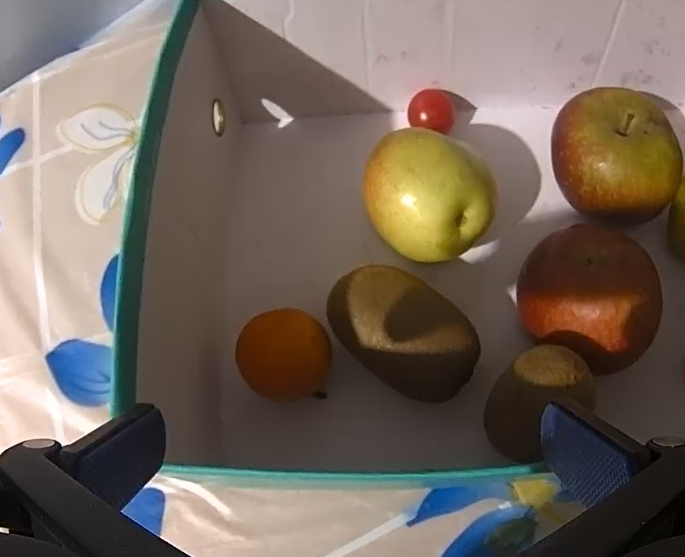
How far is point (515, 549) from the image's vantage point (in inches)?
9.27

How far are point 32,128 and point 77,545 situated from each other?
365 mm

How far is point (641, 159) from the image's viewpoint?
243 mm

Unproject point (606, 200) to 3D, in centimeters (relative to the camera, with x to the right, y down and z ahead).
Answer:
(12.3, -3.6, 25.4)

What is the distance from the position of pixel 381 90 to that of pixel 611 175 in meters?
0.133

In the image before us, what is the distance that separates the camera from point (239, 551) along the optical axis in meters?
0.245

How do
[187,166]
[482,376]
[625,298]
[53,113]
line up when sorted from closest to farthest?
[625,298], [187,166], [482,376], [53,113]

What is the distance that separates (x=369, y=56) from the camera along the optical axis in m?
0.288

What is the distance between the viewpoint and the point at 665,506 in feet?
0.221

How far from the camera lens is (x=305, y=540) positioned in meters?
0.245

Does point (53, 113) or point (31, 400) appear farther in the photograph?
point (53, 113)

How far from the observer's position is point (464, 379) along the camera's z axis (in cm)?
23.8

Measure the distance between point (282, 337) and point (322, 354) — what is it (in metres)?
0.018

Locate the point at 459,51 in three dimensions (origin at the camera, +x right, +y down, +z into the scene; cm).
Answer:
(6.0, -11.7, 28.5)

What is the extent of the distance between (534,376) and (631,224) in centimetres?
11.8

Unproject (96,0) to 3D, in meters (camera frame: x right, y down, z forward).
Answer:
(-0.182, -0.204, 0.373)

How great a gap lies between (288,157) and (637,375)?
0.217 meters

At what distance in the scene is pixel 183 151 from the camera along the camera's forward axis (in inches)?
9.45

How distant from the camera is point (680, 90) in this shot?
30.0 centimetres

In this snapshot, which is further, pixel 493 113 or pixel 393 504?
pixel 493 113

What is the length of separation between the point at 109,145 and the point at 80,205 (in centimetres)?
4.3

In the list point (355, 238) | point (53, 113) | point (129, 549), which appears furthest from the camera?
point (53, 113)

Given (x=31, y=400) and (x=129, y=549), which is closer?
(x=129, y=549)
